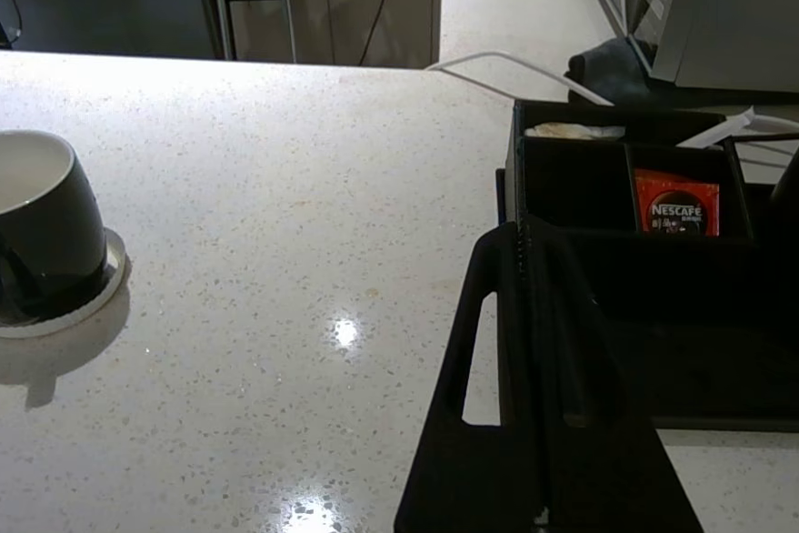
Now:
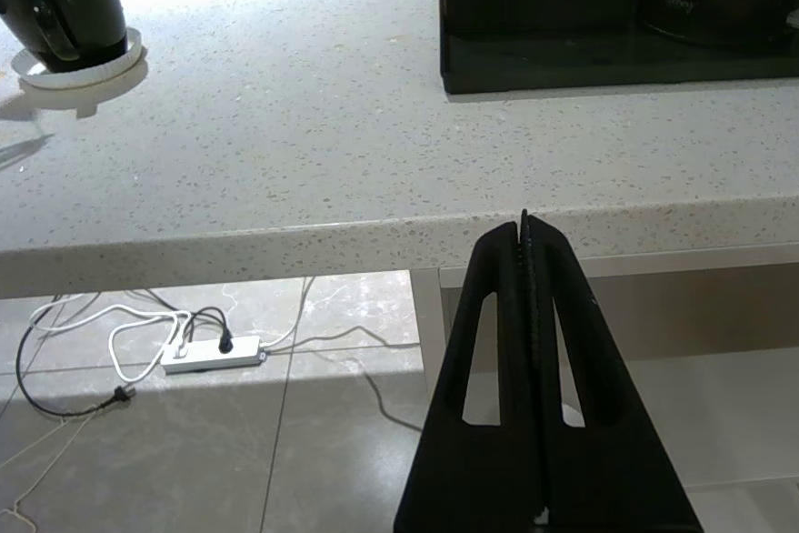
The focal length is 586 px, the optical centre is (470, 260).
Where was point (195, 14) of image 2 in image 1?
[195, 198]
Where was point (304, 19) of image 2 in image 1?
[330, 230]
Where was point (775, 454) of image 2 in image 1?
out of view
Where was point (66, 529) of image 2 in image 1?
out of view
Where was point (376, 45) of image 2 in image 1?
[420, 297]
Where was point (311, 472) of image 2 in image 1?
out of view
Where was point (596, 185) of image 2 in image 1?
out of view
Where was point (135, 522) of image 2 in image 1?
out of view
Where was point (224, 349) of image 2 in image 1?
hidden
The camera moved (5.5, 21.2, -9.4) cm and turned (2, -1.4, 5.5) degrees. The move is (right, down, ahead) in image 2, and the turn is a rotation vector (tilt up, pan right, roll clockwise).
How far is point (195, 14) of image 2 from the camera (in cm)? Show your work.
Same point in image 1: (195, 198)
Lens distortion: small
Without the rotation = (195, 198) rotated by (-2, 1.4, -5.5) degrees = (209, 245)
Shift in y = 245 - 14 = 231 px
Pixels from centre = 245 - 260 = -15 px
Depth = (focal length * move down - pixels from centre * move ahead) / shift = (586 * 21.2 - (-15) * (-9.4)) / 231 = (12423.2 - 141) / 231 = 12282.2 / 231 = 53.2 cm
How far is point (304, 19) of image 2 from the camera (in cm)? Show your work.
Same point in image 1: (330, 230)
Lens distortion: small
Without the rotation = (330, 230) rotated by (-2, 1.4, -5.5) degrees = (344, 263)
Shift in y = 263 - 19 = 244 px
Pixels from centre = 263 - 260 = 3 px
Depth = (focal length * move down - pixels from centre * move ahead) / shift = (586 * 21.2 - 3 * (-9.4)) / 244 = (12423.2 - (-28.2)) / 244 = 12451.4 / 244 = 51.0 cm
